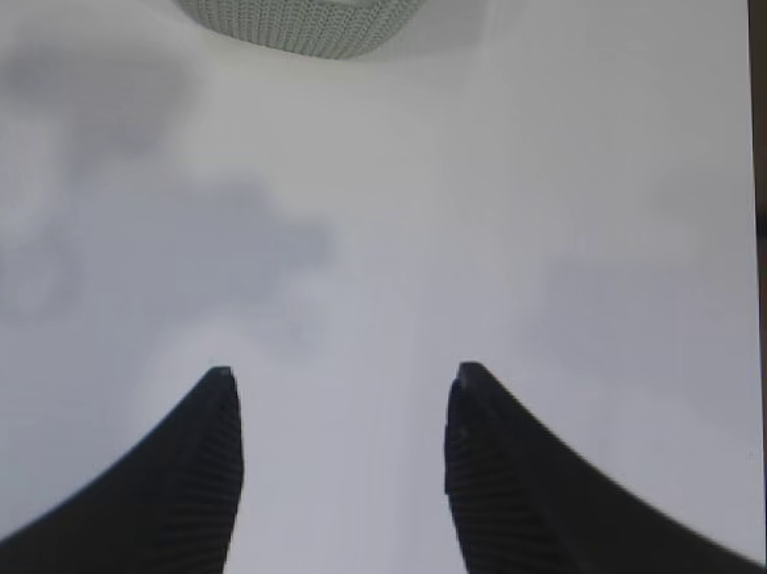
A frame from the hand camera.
How far should the fingers shift up or down, in the wrist frame, to be in line with the basket near (307,9)?
Options: down 4.9 centimeters | up 4.9 centimeters
-> up 4.9 centimeters
Should the hand be moved left or right to match up with the basket near (307,9)?
Options: right | left
-> left
I need the approach-axis distance from the fingertips to the basket near (307,9).
Options: 22.8 centimeters | 109.3 centimeters | 38.4 centimeters | 64.8 centimeters
-> 22.8 centimeters
